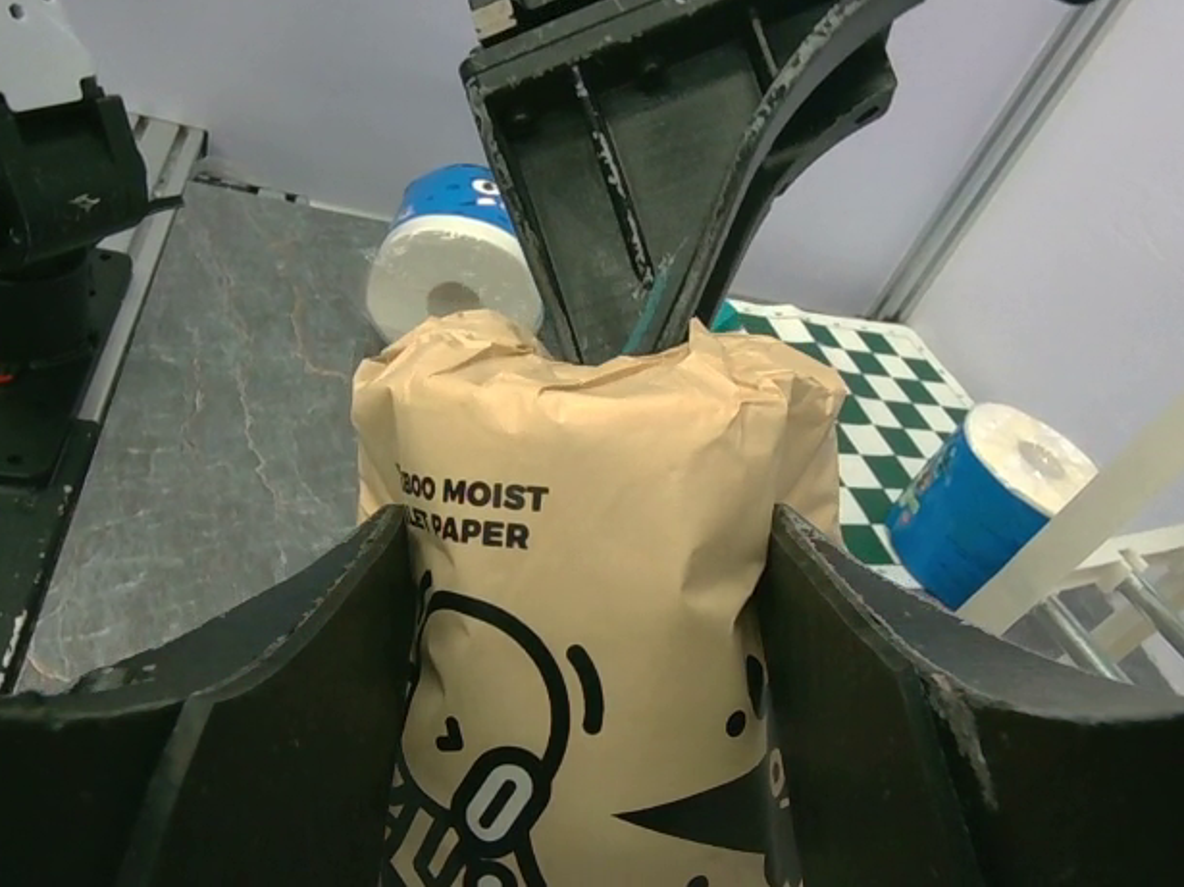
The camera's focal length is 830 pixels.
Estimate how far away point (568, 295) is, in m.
0.189
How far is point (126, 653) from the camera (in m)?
0.354
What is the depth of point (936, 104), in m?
0.799
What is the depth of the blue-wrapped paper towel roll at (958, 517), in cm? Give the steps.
Physical span: about 13.8 cm
Endpoints: (906, 569), (1048, 428)
Span in the image = sqrt((1048 - 906)^2 + (569 - 428)^2) = 200 px
Distance from the camera = focal length * physical span / span in the image = 830 * 13.8 / 200 = 57.3 cm
